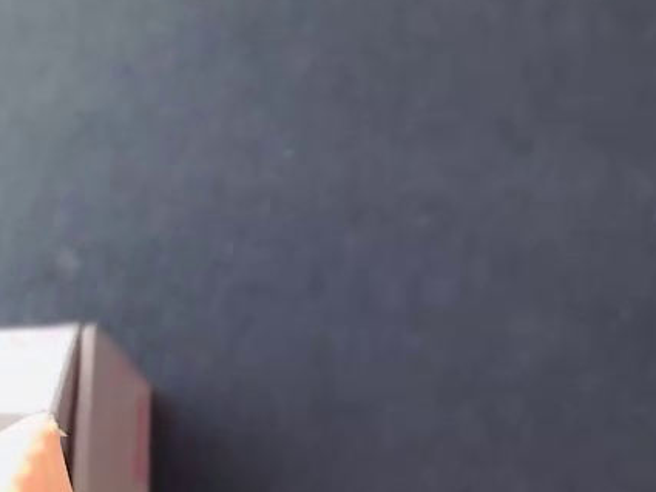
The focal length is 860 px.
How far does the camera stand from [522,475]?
392 millimetres

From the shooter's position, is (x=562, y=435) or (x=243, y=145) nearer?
(x=562, y=435)

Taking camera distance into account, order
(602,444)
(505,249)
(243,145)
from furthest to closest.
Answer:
(243,145) → (505,249) → (602,444)

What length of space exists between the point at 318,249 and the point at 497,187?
0.11 m

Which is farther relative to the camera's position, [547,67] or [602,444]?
[547,67]

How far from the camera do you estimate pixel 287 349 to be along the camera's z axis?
438 mm

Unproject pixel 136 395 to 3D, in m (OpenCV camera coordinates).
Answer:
(-0.096, 0.073, 0.409)

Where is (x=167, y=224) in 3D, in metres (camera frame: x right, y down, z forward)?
(-0.092, -0.013, 0.483)

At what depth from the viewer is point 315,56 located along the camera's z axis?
0.54m

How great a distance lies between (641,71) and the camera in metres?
0.51

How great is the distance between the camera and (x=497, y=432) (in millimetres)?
405

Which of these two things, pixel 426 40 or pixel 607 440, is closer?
pixel 607 440

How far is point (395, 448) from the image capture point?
407 mm

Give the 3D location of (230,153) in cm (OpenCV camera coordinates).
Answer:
(-5.8, -5.6, 50.3)

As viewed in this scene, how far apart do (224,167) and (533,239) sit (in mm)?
183

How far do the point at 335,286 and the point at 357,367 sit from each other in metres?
0.05

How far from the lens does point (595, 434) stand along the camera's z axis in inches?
15.67

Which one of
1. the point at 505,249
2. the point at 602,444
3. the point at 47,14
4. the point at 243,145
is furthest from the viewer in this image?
the point at 47,14

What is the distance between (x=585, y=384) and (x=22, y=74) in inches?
16.86

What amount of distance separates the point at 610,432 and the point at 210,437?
0.660 feet

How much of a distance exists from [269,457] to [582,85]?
0.969 feet

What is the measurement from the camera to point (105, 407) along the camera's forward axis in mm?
362

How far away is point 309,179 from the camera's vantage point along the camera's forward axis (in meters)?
0.49
